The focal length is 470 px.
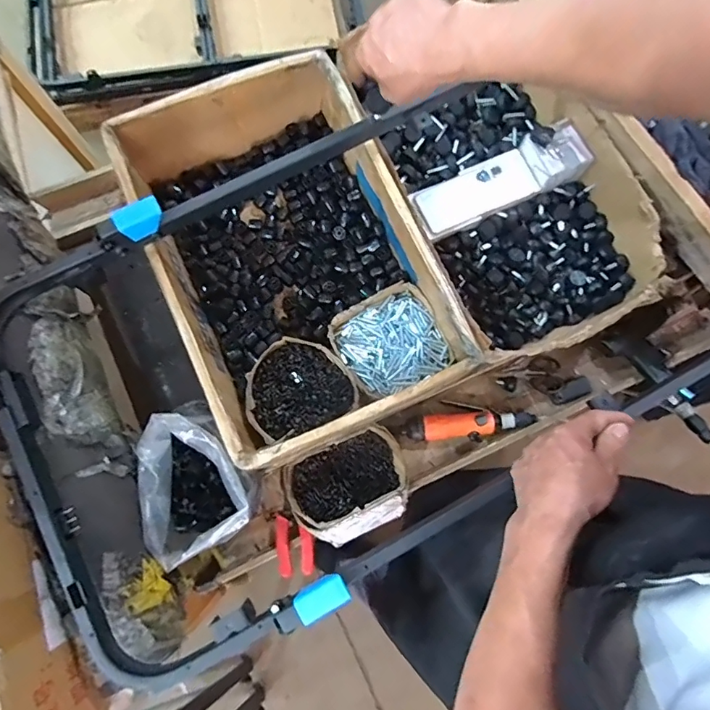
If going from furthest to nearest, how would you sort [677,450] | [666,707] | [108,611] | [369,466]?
[677,450]
[369,466]
[108,611]
[666,707]

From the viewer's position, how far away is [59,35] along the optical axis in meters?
1.50

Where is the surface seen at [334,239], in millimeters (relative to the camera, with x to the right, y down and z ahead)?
(-34, -192, 779)

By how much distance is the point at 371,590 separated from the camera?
43.76 inches

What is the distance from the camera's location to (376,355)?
71.2 cm

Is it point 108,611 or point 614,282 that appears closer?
point 108,611

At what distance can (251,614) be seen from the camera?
50.7 centimetres

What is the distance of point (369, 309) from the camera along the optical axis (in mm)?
729

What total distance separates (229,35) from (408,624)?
5.987 feet

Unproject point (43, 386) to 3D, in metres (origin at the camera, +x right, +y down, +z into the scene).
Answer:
(-0.373, 0.038, 0.563)

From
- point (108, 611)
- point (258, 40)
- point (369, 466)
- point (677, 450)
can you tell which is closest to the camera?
point (108, 611)

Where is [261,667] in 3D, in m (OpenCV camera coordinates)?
(-0.263, 0.882, 1.325)

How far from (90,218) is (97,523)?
0.58m

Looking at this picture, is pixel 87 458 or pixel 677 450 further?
pixel 677 450

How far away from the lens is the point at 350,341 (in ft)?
2.37

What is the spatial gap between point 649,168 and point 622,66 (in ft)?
1.39

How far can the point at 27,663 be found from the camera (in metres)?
0.49

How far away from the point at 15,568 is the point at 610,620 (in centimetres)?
59.5

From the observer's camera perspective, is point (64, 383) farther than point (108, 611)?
Yes

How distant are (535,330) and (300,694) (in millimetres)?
1227

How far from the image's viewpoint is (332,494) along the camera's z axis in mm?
718

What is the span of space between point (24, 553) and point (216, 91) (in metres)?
0.65

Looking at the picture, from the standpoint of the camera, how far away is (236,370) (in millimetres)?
737
